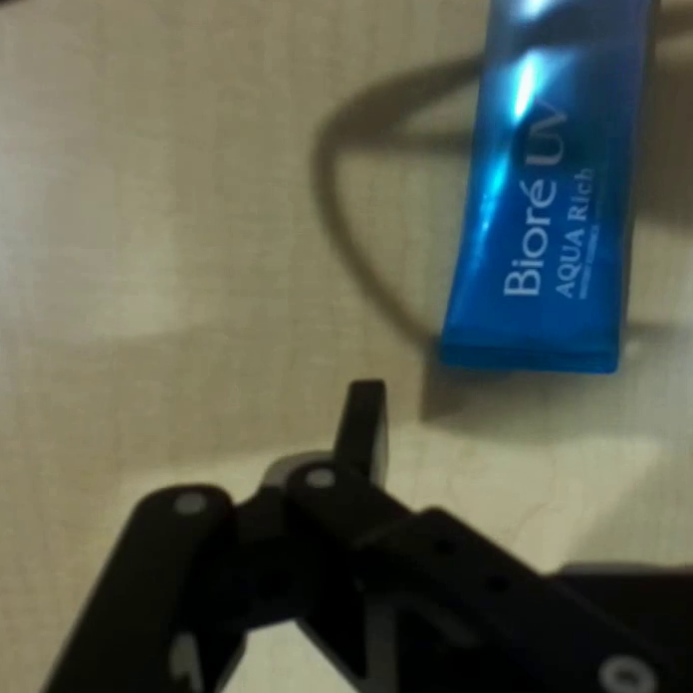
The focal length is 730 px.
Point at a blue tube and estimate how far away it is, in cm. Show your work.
Pixel: (542, 260)
Endpoints: (471, 163), (630, 179)
Size in pixels = sqrt((630 - 471)^2 + (179 - 163)^2) = 160 px
Real size ≈ 4.3 cm
Depth = focal length * real size / size in pixels = 730 * 4.3 / 160 = 19.6 cm
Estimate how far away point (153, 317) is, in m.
0.20
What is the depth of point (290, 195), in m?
0.20
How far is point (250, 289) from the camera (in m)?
0.20
